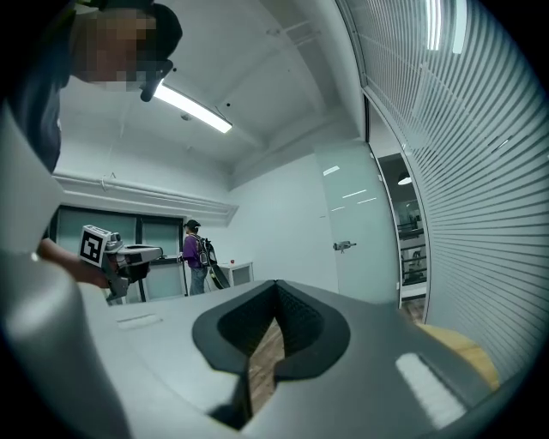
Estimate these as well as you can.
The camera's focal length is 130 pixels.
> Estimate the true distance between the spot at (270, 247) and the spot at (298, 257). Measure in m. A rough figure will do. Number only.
0.6
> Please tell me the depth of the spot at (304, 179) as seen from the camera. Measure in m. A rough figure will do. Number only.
2.1
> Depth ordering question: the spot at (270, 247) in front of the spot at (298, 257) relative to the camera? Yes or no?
No.
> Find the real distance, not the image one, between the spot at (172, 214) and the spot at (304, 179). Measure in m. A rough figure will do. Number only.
2.5
